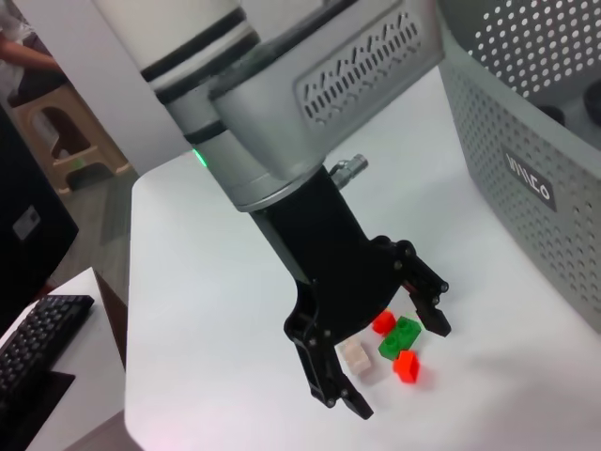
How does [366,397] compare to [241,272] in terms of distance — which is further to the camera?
[241,272]

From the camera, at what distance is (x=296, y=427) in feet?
1.285

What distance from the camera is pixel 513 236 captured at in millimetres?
418

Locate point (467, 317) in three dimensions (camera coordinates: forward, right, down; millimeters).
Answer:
(401, 113, 62)

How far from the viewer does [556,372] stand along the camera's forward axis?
1.143 feet

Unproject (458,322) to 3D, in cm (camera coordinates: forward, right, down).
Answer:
(40.0, 10.7, 6.6)

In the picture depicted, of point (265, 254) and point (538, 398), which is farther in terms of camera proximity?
point (265, 254)

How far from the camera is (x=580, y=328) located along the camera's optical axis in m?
0.363

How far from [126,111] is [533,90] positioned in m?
0.510

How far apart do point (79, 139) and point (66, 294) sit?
175.9 centimetres

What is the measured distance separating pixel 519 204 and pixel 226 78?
8.84 inches

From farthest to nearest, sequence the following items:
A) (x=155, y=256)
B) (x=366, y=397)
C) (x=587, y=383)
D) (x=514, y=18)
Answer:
(x=155, y=256) → (x=514, y=18) → (x=366, y=397) → (x=587, y=383)

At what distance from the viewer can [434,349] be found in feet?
1.289

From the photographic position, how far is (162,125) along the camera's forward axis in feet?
2.562

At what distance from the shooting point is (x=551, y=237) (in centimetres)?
33.8

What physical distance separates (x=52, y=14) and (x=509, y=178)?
0.573m

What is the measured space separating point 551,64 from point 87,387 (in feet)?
2.315

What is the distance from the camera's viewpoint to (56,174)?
8.291 ft

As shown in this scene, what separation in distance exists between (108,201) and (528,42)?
210.9 cm

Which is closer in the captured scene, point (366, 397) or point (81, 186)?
point (366, 397)

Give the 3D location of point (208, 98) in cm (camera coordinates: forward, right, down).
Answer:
(23.0, -4.0, -5.3)

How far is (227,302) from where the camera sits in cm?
51.2

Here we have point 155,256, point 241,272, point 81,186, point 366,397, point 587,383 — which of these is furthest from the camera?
point 81,186
